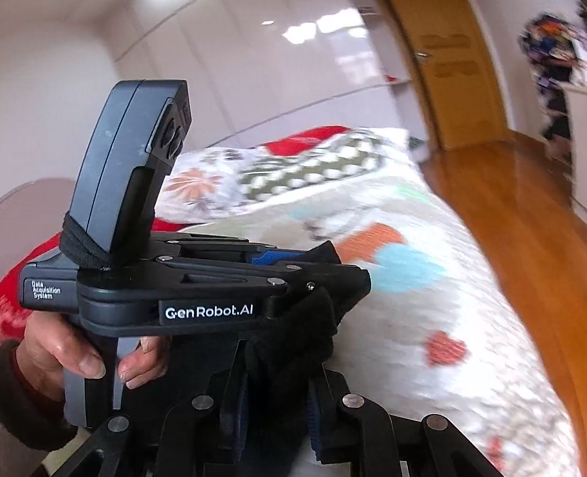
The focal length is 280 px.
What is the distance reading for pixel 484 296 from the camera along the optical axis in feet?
0.88

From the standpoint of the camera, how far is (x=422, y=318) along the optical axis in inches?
9.97

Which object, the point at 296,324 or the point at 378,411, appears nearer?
the point at 378,411

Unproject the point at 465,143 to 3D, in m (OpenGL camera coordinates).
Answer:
(1.742, 1.010, -2.352)

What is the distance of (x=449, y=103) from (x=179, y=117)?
294.6 centimetres

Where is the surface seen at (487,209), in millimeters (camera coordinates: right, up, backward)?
(1120, 203, -1344)

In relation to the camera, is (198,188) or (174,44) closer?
(198,188)

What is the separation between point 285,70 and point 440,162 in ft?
4.96

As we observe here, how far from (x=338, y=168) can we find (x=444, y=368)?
0.59m

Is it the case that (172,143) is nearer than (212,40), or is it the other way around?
(172,143)

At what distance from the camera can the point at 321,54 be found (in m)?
1.84

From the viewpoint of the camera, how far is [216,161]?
3.215 feet

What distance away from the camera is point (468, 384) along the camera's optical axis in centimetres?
17.5

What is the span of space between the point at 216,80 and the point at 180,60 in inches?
16.74

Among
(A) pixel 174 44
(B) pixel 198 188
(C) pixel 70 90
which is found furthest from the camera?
(A) pixel 174 44

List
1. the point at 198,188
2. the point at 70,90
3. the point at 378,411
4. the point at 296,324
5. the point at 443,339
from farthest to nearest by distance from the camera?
the point at 70,90
the point at 198,188
the point at 443,339
the point at 296,324
the point at 378,411

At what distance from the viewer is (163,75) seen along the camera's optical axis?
2.06m

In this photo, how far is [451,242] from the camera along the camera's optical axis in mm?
369

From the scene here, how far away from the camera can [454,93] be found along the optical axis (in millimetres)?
2165

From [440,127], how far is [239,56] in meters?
1.94

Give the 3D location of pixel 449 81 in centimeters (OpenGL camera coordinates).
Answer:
(152.8, 157.9, -211.9)

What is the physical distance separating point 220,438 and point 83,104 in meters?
2.63

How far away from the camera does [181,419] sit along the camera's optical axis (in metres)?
0.06
